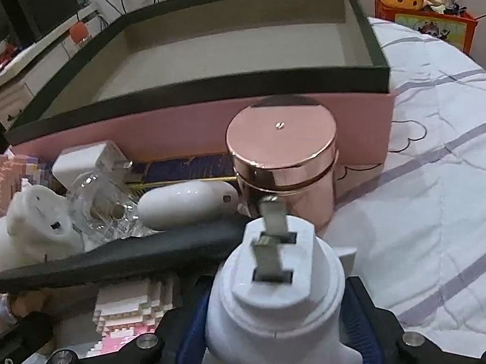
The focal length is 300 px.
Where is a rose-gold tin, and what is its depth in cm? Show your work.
Location: (282, 140)
Edges: (233, 162), (335, 162)
Span in the image = 335 - 233 = 102 px
Physical span: about 4.0 cm
Depth = focal length * physical span / span in the image = 300 * 4.0 / 102 = 11.8 cm
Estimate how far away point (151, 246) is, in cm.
10.9
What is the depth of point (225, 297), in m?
0.090
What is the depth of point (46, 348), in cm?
11.2
